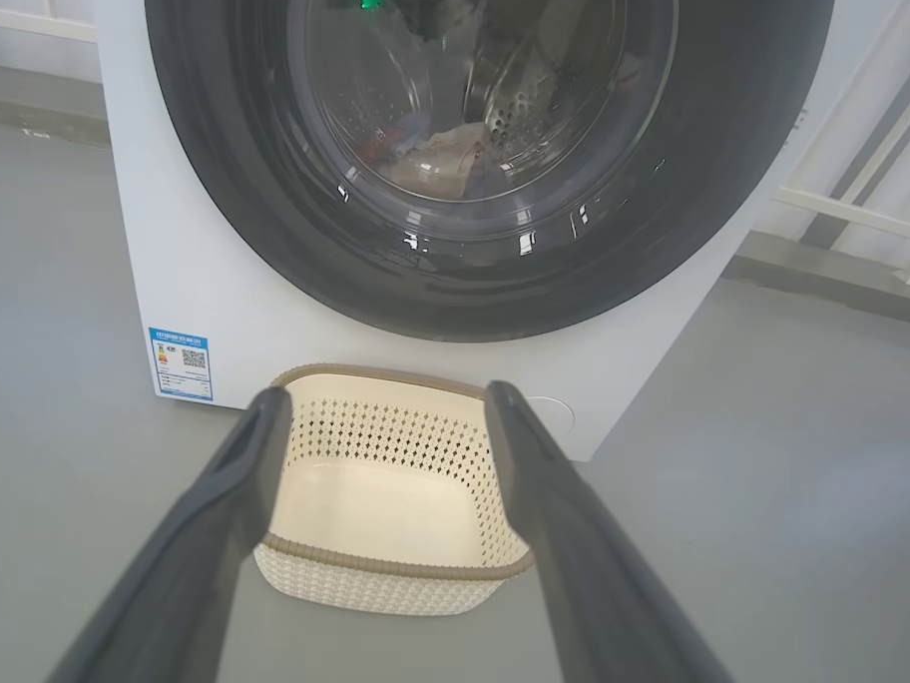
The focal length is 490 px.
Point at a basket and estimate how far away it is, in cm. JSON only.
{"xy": [389, 541], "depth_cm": 52.5}
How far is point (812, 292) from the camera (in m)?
1.272
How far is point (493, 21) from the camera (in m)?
0.364
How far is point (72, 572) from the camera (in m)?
0.436
